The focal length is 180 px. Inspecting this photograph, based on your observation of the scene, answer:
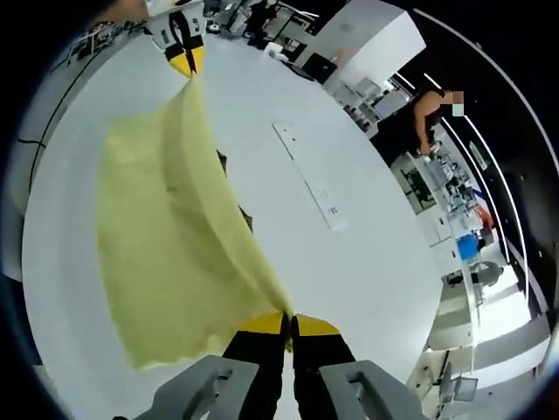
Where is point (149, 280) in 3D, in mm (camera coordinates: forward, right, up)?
(148, -144, -55)

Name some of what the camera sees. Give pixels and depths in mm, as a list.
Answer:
- garment [166, 245]: 172 mm
- strip [314, 182]: 380 mm

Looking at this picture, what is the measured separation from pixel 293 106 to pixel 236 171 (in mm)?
406

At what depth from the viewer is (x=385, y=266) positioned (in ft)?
1.298

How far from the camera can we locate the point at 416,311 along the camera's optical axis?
404 mm

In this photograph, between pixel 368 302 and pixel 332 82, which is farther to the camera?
pixel 332 82

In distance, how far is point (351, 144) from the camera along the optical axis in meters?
0.616

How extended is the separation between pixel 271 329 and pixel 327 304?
8.07 inches

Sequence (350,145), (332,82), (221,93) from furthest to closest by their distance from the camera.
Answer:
(332,82), (350,145), (221,93)

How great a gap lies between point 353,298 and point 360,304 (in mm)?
23

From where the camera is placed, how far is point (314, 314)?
0.249 meters

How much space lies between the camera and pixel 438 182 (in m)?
2.393

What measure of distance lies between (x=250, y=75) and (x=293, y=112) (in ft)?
0.850

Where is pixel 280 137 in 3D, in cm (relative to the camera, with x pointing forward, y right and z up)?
(39.5, -1.6, 21.0)

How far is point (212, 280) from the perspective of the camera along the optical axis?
0.623 feet

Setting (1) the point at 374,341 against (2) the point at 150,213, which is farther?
(1) the point at 374,341

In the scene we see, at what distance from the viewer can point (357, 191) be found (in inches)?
18.48

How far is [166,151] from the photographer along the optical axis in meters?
0.212
